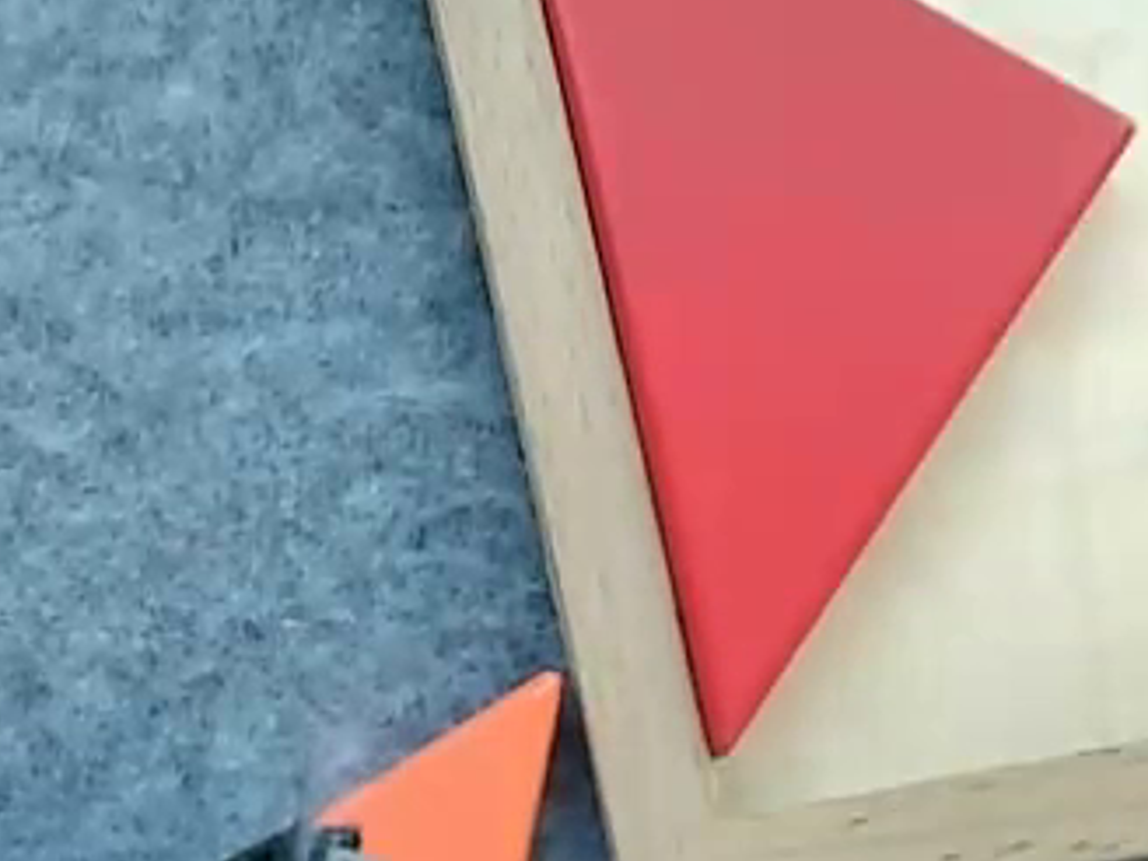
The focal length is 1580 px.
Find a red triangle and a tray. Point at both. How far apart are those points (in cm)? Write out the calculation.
Red triangle: at (778, 194), depth ≈ 14.1 cm
Tray: at (621, 610), depth ≈ 13.7 cm
Gap across the image ≈ 4.0 cm
Depth gap = 14.1 - 13.7 = 0.4 cm
Straight-line distance = √(gap across the image² + depth gap²) = √(4.0² + 0.4²) = 4.0 cm
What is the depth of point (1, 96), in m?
0.158
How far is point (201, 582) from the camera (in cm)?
14.7
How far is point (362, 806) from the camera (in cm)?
13.4
